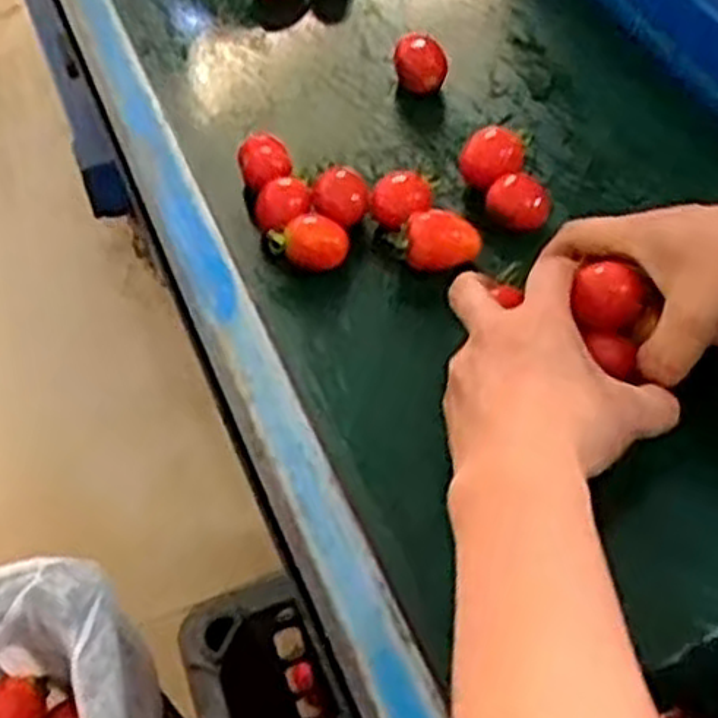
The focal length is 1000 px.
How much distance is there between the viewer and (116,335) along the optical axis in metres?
0.914

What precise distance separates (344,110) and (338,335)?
161 millimetres

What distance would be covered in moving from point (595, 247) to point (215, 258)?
0.586 ft

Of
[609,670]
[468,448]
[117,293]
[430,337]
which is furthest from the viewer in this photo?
[117,293]

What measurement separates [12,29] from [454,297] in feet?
2.973

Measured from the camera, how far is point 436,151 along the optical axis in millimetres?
584

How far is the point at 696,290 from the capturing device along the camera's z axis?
424mm

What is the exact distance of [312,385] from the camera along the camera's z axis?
0.485 meters

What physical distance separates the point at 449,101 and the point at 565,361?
26.0 cm

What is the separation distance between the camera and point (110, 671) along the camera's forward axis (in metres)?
0.464

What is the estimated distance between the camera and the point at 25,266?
0.953m

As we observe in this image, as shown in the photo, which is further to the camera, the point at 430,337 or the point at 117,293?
the point at 117,293

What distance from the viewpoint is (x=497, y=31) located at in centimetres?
62.3

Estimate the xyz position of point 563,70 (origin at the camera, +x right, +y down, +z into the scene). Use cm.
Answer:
(12.6, -17.8, 60.7)

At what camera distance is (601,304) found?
45.6 cm

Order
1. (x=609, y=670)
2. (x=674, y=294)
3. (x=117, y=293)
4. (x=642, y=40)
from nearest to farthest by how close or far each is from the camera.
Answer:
1. (x=609, y=670)
2. (x=674, y=294)
3. (x=642, y=40)
4. (x=117, y=293)

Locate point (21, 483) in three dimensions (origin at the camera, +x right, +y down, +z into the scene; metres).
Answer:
(-0.292, 0.107, 0.864)

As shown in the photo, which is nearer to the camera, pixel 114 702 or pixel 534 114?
pixel 114 702

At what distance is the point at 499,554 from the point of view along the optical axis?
339mm

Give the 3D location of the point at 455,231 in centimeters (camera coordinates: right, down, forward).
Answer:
(5.0, -6.6, 51.3)

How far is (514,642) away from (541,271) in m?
0.191

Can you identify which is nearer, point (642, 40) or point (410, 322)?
point (410, 322)

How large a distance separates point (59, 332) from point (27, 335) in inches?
1.24
